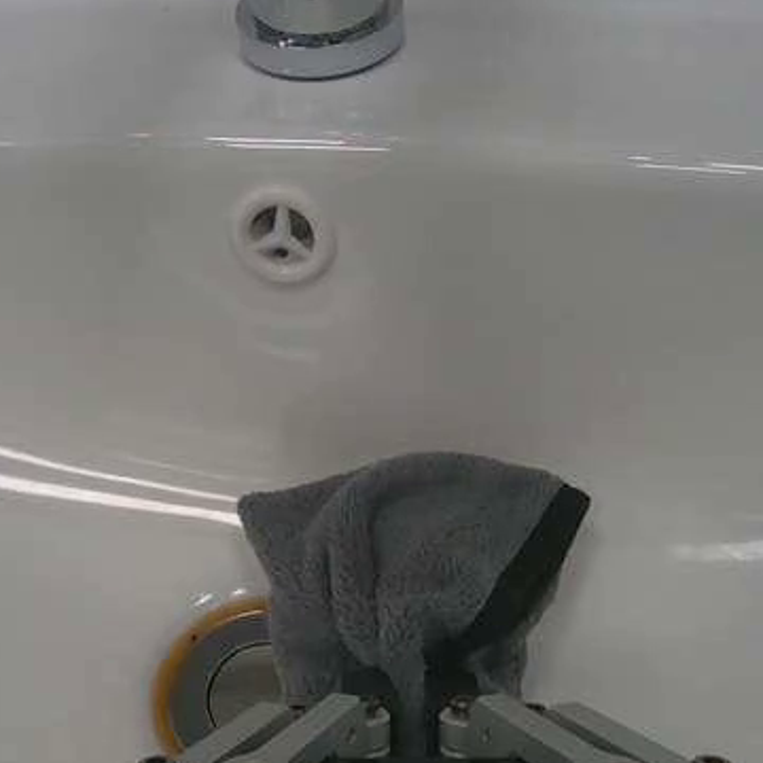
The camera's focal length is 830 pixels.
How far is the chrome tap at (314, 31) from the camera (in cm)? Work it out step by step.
Actual size ≈ 4.6 cm
Edges: (240, 31), (403, 31)
Size in the image = 403 - 240 = 163 px
Distance from the camera = focal length * actual size / size in the image = 830 * 4.6 / 163 = 23.4 cm
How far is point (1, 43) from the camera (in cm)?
25.8
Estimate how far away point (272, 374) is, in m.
0.252
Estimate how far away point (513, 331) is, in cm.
23.1
